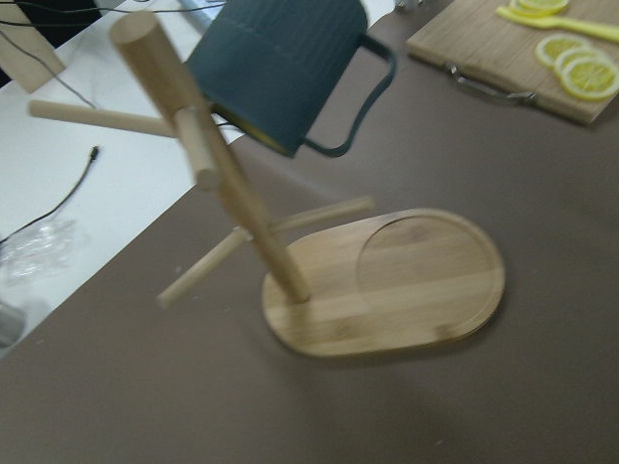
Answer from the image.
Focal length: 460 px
**Please report the distance between the lens and the point at (25, 155).**
about 822 millimeters

**Does the point at (274, 289) or the point at (22, 287) sit farther from the camera?**
the point at (22, 287)

**Could you estimate how far the point at (87, 148) is from the camera?**
about 794 millimeters

**Does the point at (614, 358) lie beyond 200 millimeters of the camera? (yes/no)**
yes

**How far is the point at (285, 424) away from the point at (614, 358)?**
about 263 millimeters

**Is the point at (404, 406) out past 700 millimeters from the camera? (yes/no)**
no

**What distance is the point at (285, 424) from the camera at?**
about 380 millimeters

